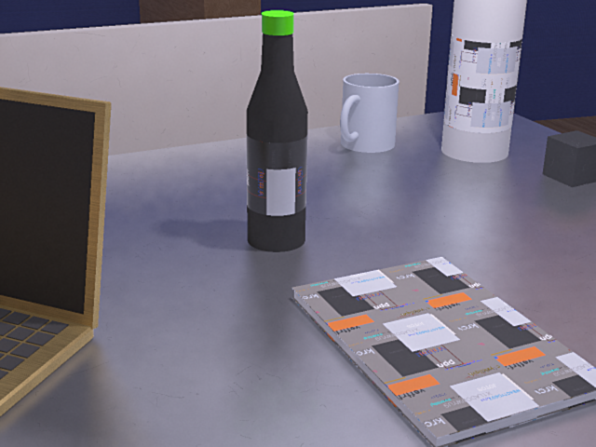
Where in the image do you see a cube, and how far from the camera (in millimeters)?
(571, 158), 1051 millimeters

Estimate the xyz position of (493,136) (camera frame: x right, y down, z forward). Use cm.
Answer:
(24.9, -11.1, 112.3)

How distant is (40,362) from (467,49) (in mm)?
664

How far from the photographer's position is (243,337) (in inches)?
28.79

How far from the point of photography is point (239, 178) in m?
1.069

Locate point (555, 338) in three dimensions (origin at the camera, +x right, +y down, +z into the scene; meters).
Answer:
(0.216, 0.097, 0.738)

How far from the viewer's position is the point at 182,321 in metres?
0.753

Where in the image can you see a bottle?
(277, 143)

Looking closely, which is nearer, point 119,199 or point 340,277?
point 340,277

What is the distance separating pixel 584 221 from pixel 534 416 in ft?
1.273

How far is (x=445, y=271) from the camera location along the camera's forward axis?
82.5cm

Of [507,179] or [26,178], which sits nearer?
[26,178]

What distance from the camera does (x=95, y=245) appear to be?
70.7cm

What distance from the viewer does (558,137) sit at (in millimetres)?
1075

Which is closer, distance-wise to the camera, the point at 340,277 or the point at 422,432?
the point at 422,432

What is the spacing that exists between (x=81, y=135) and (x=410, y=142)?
604mm

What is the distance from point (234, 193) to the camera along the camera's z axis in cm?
102.5

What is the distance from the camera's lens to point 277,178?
0.850 meters

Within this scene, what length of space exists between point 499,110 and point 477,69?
0.062 meters
